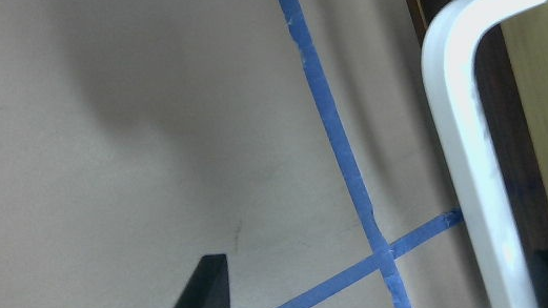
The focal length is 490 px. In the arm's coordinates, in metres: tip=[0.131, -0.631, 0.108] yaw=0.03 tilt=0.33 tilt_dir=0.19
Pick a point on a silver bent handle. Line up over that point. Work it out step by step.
Silver bent handle: pixel (455, 31)
Where the gripper would land: (296, 183)
Gap right in the image ≈ 0.021 m
Gap up in the image ≈ 0.074 m
Image right, in the arm's axes = (cos(yaw), sin(yaw)) = (cos(0.03), sin(0.03)) = (1.000, 0.030)
Image up, in the arm's axes = (-sin(yaw), cos(yaw)) = (-0.030, 1.000)
Move = gap right × image right + gap up × image up = 0.021 × (1.000, 0.030) + 0.074 × (-0.030, 1.000) = (0.019, 0.075) m
New position = tip + move = (0.131, -0.631) + (0.019, 0.075) = (0.150, -0.556) m
Distance to move = √(0.019² + 0.075²) = 0.077 m
Lined up already (within 0.02 m)? 0.077 ≥ 0.02, so no
